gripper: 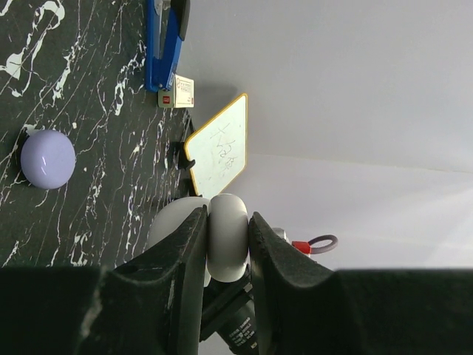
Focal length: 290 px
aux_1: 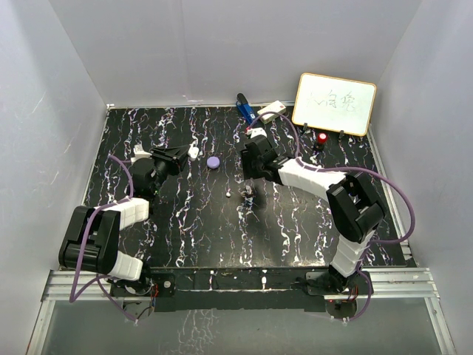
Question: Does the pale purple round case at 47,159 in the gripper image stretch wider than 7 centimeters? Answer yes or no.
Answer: no

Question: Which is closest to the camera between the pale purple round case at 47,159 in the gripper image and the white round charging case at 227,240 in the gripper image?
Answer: white round charging case

